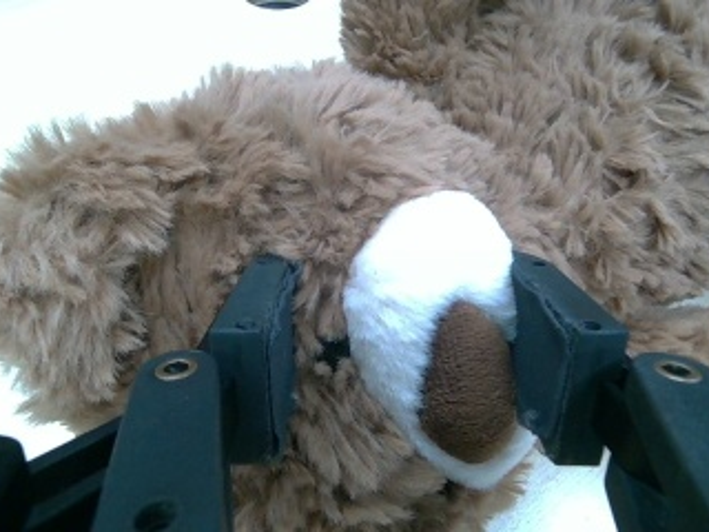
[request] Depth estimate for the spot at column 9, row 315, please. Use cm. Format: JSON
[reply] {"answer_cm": 10.1}
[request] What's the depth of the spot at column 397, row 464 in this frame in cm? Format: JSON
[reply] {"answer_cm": 11.6}
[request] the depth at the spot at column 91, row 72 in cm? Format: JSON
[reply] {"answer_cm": 27.7}
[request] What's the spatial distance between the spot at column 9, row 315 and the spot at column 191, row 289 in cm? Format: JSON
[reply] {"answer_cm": 3.8}
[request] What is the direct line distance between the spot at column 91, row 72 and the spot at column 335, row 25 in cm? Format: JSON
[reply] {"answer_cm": 15.6}
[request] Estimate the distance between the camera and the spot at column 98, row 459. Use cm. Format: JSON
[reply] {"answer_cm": 6.5}
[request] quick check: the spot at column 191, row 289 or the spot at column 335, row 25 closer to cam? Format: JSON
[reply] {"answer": "spot at column 191, row 289"}
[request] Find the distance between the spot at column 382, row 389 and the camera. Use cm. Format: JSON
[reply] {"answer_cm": 9.4}
